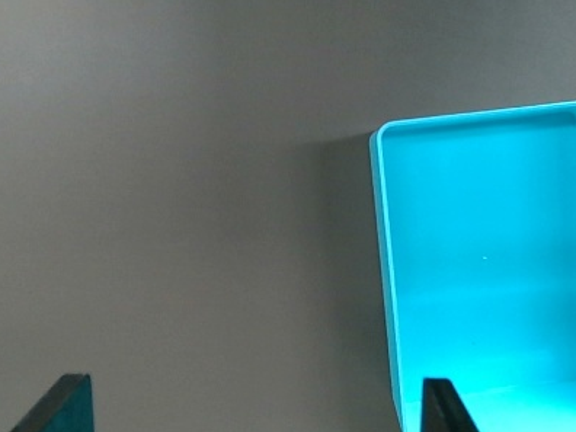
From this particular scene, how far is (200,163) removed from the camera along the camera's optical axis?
573mm

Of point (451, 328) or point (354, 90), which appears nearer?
point (354, 90)

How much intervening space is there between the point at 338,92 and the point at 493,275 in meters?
0.25

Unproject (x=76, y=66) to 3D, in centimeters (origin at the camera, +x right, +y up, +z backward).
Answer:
(-21.1, 15.0, -55.6)

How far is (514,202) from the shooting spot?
584mm

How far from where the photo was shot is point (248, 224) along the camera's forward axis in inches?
22.96

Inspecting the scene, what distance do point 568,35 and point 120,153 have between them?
18.59 inches

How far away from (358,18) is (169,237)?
0.29m

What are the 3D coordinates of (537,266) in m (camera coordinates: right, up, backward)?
(0.265, -0.054, -0.595)

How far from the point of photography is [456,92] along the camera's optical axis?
56.5cm

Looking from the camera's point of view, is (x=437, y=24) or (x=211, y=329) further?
(x=211, y=329)

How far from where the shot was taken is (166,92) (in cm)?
56.1

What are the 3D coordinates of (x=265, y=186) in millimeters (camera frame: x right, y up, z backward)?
(-23, 30, -577)

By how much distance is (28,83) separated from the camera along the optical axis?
0.56 meters

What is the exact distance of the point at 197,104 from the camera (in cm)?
56.3

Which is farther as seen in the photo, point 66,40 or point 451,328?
point 451,328

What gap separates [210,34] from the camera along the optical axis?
0.55 metres

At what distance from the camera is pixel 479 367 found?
0.61 metres

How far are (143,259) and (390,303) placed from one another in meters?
0.25

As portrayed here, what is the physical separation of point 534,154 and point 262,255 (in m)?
0.30

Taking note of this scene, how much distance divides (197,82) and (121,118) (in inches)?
3.33
